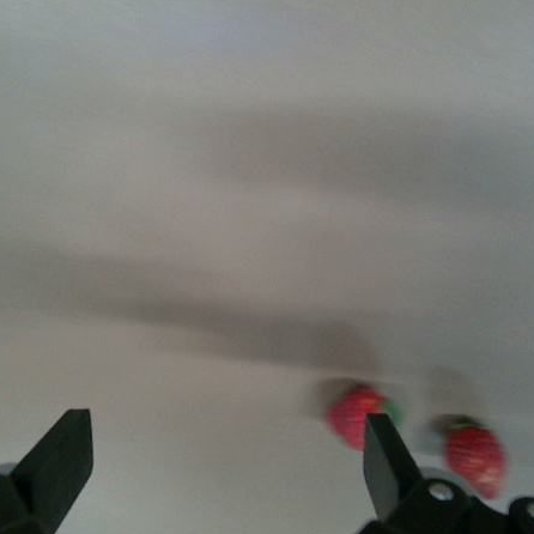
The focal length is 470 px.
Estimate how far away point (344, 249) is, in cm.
22.0
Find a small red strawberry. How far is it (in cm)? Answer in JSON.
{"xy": [346, 417], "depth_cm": 24.7}
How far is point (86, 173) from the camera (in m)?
0.21
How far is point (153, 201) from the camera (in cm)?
21.3
